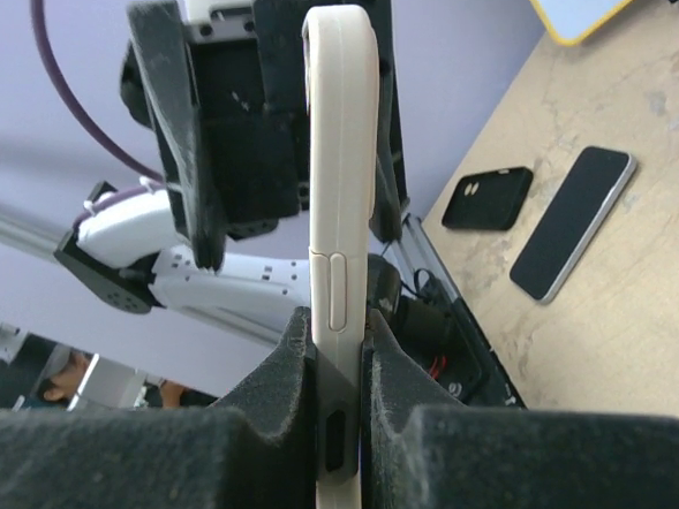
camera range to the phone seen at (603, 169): 43cm
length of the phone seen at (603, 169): 14cm
